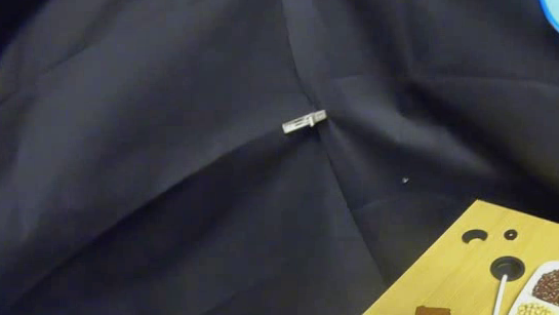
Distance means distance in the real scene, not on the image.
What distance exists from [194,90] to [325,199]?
0.491 m

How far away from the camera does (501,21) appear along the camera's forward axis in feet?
1.420

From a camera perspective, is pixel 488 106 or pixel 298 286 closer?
pixel 488 106

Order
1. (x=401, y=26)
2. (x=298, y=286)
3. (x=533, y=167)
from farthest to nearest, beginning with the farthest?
(x=298, y=286), (x=401, y=26), (x=533, y=167)

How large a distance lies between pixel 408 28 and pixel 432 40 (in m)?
0.062

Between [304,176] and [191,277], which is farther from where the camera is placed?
[304,176]

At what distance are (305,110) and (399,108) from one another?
257 millimetres

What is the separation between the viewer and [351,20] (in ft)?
2.401

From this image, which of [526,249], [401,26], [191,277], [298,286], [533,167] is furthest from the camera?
[298,286]

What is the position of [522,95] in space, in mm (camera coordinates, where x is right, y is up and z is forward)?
(379, 146, 454)

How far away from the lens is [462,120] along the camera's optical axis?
23.64 inches

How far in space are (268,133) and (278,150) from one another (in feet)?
0.183

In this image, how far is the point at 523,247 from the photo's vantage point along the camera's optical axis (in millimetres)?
419

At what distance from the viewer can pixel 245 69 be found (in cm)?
84.5

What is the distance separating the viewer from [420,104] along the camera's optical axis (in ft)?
2.234

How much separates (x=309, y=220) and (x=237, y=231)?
0.202 metres

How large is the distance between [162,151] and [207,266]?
0.324 meters

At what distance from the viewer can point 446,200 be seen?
0.744 metres

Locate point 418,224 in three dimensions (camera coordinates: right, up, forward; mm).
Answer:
(360, -196, 801)

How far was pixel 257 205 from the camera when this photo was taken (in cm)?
84.1

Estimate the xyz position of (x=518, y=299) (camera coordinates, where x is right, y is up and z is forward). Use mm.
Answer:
(306, -209, 319)

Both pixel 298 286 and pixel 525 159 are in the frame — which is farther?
pixel 298 286

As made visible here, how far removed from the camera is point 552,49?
375 millimetres
